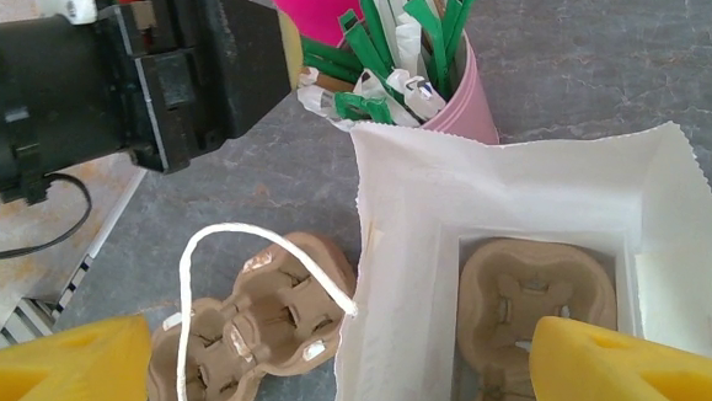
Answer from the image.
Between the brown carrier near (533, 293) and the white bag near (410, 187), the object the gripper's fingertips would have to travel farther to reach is the brown carrier.
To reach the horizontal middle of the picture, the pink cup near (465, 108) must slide left.
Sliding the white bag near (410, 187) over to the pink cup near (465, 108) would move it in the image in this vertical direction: up.
